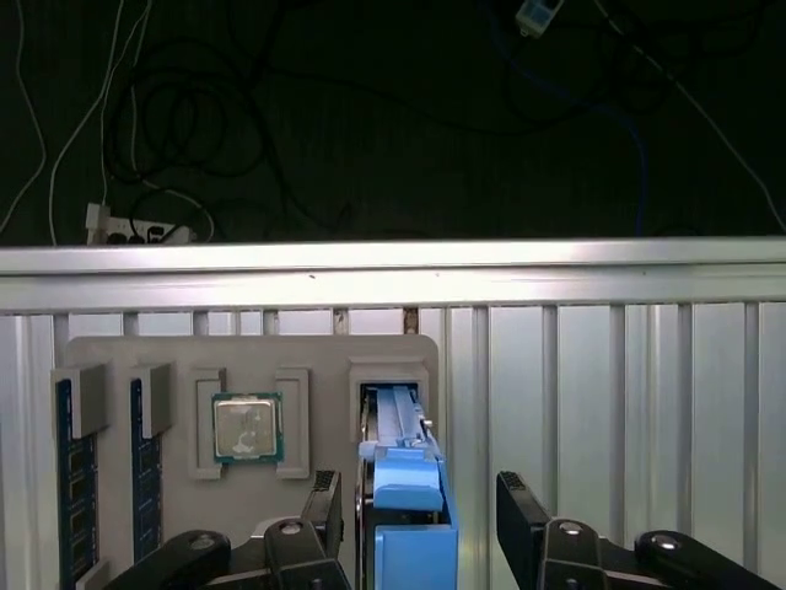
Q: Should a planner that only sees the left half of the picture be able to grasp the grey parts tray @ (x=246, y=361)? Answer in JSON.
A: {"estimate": "yes"}
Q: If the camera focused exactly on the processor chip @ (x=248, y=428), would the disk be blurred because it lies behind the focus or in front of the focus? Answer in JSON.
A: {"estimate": "in front of the focus"}
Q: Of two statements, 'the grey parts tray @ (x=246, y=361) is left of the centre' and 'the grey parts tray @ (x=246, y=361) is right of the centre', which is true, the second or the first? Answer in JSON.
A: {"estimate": "the first"}
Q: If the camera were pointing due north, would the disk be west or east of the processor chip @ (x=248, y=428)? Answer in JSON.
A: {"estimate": "east"}
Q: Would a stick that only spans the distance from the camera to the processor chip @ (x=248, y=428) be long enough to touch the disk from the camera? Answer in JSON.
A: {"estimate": "yes"}
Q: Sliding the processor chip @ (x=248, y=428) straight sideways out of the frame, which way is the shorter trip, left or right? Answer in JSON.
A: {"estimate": "left"}
